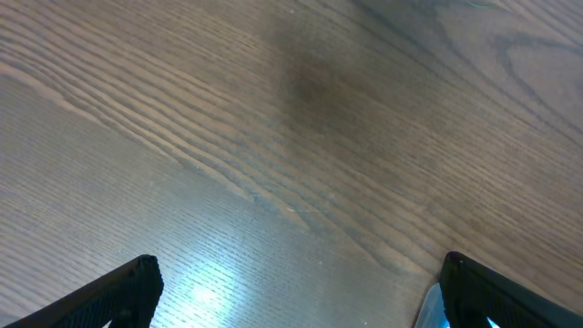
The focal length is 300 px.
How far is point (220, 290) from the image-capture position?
279mm

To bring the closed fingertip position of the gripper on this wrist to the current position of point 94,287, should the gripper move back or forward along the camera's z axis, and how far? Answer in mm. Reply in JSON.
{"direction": "back", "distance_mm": 23}

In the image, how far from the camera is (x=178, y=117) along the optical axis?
28.5 cm

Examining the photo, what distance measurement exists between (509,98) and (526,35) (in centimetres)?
6.9

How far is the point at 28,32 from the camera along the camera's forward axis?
0.28 m

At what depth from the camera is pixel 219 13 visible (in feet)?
0.96

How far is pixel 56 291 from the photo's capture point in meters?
0.27

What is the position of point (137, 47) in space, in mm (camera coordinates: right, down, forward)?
(-152, -114, 286)

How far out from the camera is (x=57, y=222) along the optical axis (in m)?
0.28

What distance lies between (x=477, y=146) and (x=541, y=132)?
0.07 metres

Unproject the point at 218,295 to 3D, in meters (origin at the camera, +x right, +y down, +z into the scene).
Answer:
(-0.071, 0.124, 0.279)

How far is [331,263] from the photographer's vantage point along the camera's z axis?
0.934 ft

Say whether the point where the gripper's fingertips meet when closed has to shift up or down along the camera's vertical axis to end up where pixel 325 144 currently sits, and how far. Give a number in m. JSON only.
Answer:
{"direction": "up", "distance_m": 0.054}

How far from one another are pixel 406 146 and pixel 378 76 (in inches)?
2.93

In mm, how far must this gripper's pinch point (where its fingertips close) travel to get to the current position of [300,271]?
200

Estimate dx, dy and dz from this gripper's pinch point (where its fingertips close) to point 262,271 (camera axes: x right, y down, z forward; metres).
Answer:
(-0.028, 0.069, 0.186)

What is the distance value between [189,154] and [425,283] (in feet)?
0.86

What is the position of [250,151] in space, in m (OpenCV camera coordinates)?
(-0.041, -0.013, 0.286)

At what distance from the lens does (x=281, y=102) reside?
29.0cm

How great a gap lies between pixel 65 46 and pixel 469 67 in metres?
0.40

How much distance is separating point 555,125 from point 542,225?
0.10 meters

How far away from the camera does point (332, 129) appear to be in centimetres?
29.0
